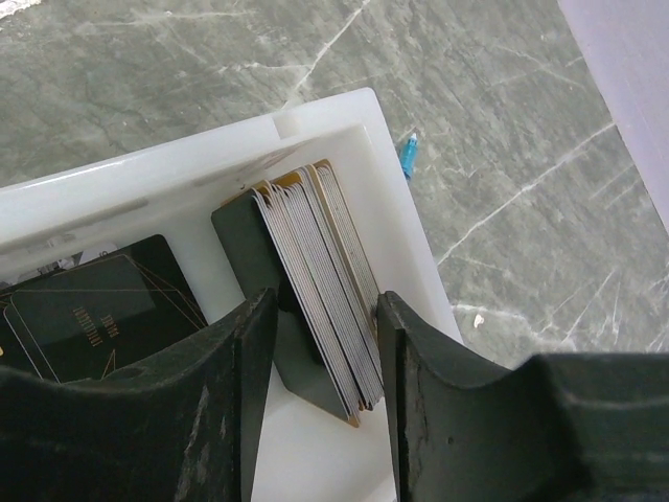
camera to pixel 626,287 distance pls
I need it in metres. Its depth is about 0.366 metres.
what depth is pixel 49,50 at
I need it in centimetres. 15.2 centimetres or so.
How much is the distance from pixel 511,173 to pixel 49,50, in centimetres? My estimate is 26.8 centimetres.
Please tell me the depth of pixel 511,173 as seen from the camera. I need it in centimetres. It's about 29.0 centimetres away.
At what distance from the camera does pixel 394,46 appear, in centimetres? The camera is 24.1 centimetres from pixel 394,46.
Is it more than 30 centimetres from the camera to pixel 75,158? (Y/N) N
